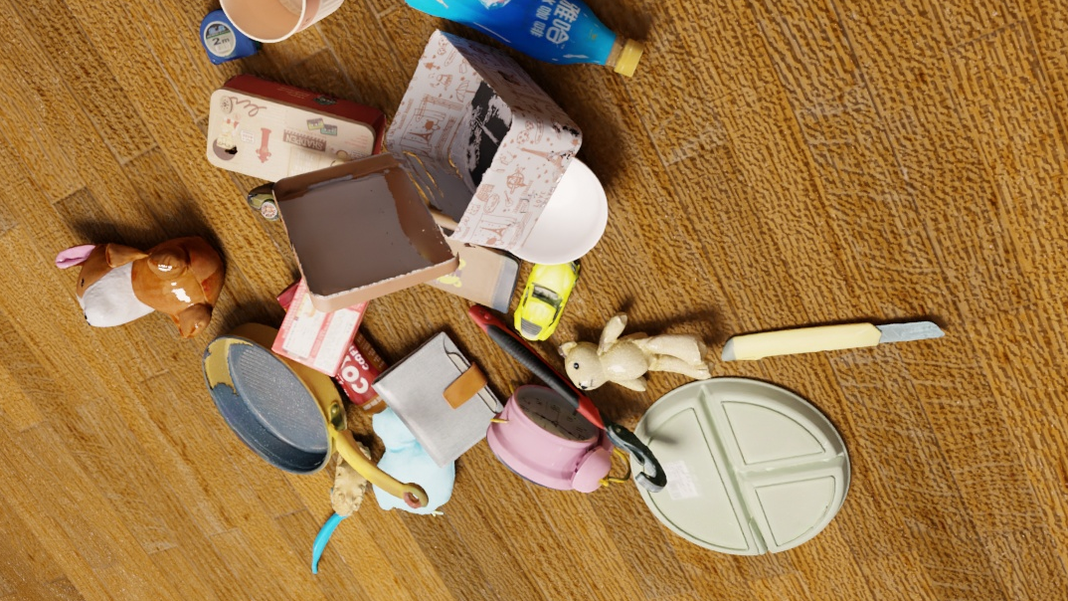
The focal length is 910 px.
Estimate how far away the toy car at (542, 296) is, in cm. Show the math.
Endpoints: (558, 264), (528, 340)
Actual size ≈ 8.5 cm
Size in pixels = √((558 − 528)² + (340 − 264)²) = 82 px
Distance from the camera = focal length × actual size / size in pixels = 910 × 8.5 / 82 = 94.3 cm
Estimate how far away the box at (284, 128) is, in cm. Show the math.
Endpoints: (210, 107), (381, 151)
Actual size ≈ 18.1 cm
Size in pixels = √((381 − 210)² + (151 − 107)²) = 177 px
Distance from the camera = focal length × actual size / size in pixels = 910 × 18.1 / 177 = 93.1 cm
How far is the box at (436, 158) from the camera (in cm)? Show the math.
Endpoints: (274, 195), (581, 131)
Actual size ≈ 28.0 cm
Size in pixels = √((581 − 274)² + (195 − 131)²) = 314 px
Distance from the camera = focal length × actual size / size in pixels = 910 × 28.0 / 314 = 81.1 cm
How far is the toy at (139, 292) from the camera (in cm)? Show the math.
Endpoints: (56, 265), (219, 252)
Actual size ≈ 18.9 cm
Size in pixels = √((219 − 56)² + (265 − 252)²) = 164 px
Distance from the camera = focal length × actual size / size in pixels = 910 × 18.9 / 164 = 104.9 cm
